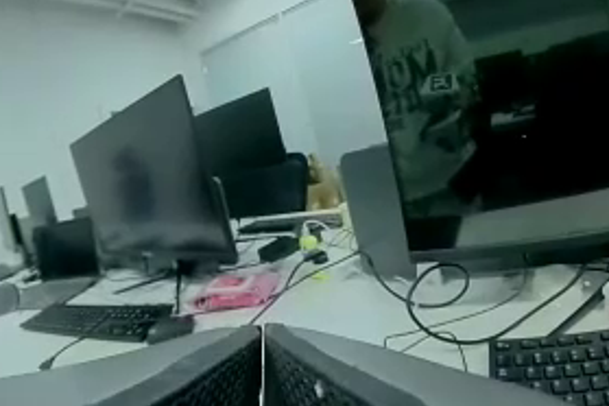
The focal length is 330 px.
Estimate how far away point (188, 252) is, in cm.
68.4
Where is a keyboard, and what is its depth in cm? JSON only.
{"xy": [99, 324], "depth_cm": 63.0}
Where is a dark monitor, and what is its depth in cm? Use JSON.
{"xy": [156, 206], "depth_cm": 71.5}
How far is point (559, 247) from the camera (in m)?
0.30
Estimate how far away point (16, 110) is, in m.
2.39
